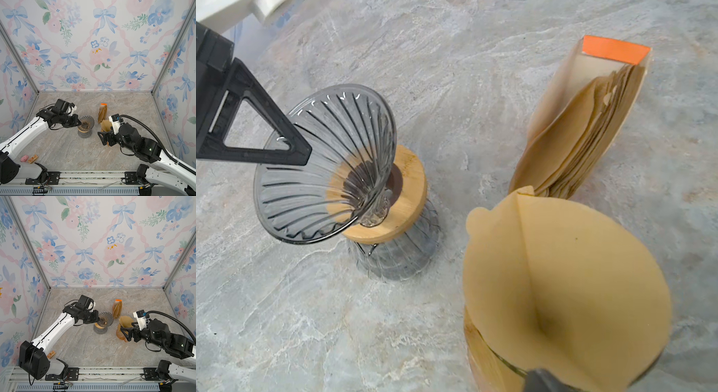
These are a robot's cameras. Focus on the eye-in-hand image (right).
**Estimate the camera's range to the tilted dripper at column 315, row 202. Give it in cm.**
25.2 centimeters

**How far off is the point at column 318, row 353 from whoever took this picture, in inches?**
14.1 inches

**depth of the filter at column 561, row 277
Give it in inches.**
9.5 inches

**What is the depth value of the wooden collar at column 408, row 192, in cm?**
31.6 centimeters

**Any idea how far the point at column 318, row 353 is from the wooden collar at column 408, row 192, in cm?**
20.1 centimeters

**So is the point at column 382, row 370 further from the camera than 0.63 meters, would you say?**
Nope

